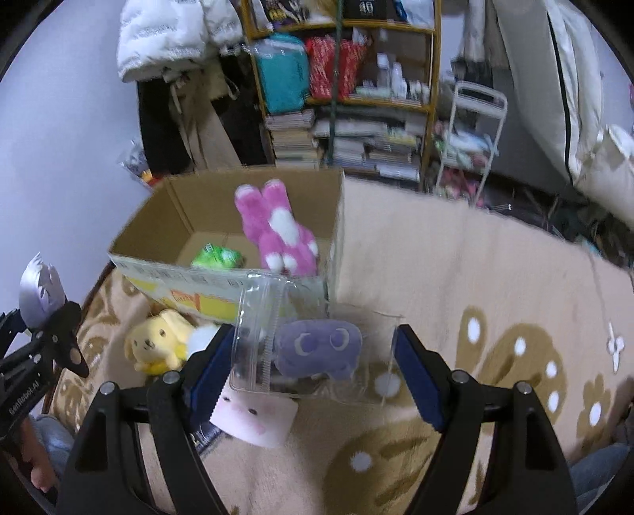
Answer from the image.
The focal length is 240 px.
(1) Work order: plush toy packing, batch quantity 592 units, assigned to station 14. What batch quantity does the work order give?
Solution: The batch quantity is 592 units.
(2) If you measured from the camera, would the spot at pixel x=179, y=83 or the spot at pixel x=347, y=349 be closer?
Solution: The spot at pixel x=347, y=349
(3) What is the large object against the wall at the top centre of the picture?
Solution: It is a shelving unit filled with bags, bottles and stacks of papers or books.
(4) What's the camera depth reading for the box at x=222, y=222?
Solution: 345 mm
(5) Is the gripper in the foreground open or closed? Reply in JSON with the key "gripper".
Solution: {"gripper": "open"}
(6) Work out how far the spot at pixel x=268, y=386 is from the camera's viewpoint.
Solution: 107 mm
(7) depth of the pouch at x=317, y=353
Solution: 105 mm
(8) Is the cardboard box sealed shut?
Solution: No, the cardboard box is open at the top.
